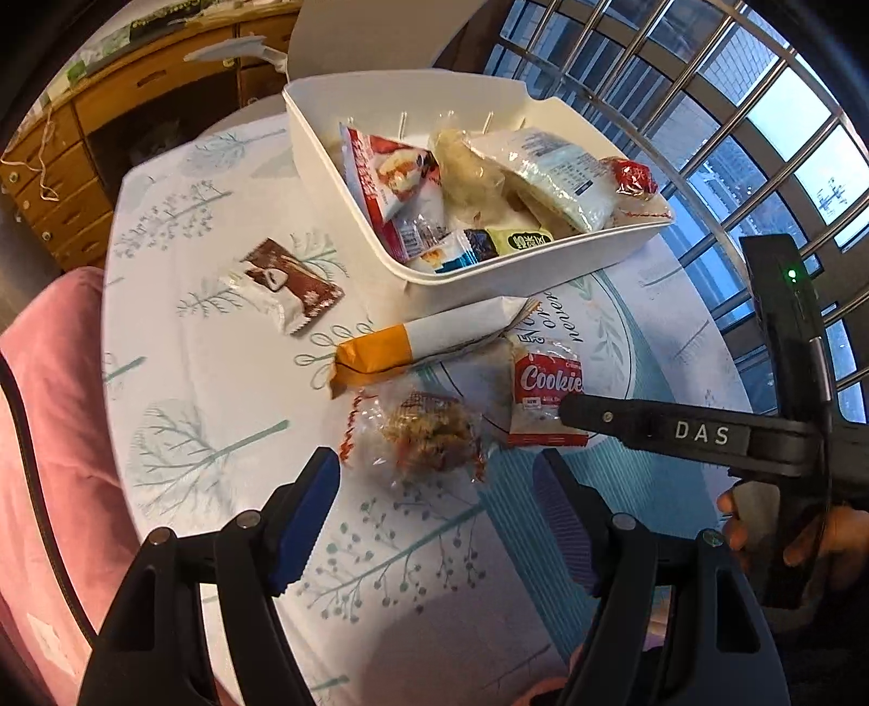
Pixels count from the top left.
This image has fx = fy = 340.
(1) Would pushing the orange-and-white pack at pixel 429,340 to the right, as seen from the camera, move it toward the brown chocolate pack at pixel 285,285?
Solution: No.
(2) In this frame rotated by 180 degrees, is the orange-and-white pack at pixel 429,340 to the right or left of the brown chocolate pack at pixel 285,285?
Solution: Left.
